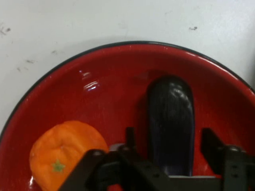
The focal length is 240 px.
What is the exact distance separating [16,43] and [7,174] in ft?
0.420

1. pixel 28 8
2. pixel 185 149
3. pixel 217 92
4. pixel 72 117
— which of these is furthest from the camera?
pixel 28 8

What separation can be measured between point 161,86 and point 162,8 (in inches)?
3.68

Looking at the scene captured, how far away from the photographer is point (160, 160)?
186 mm

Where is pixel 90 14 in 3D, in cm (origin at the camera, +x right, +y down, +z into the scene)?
(-3.8, -8.2, 24.6)

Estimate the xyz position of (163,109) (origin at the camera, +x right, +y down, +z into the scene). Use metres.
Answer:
(0.028, 0.011, 0.187)

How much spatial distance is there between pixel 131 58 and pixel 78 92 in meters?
0.060

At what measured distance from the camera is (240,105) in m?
0.201

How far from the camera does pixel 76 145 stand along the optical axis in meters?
0.180

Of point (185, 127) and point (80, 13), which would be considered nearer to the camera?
point (185, 127)

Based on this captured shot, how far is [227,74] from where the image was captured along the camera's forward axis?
0.638 ft

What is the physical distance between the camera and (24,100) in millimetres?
202

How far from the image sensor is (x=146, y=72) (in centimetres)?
22.2

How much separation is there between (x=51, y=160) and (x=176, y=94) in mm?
106

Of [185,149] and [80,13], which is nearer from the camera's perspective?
[185,149]

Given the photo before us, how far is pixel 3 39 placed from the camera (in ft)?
0.816

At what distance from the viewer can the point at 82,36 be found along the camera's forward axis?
9.61 inches

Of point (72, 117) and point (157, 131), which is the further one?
point (72, 117)

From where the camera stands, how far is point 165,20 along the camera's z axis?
0.788 feet

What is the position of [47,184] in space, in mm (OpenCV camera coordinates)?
(-58, 66, 178)

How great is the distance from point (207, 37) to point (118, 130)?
0.125m

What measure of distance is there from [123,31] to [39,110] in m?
0.110

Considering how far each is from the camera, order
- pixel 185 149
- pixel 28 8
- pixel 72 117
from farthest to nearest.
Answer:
pixel 28 8, pixel 72 117, pixel 185 149
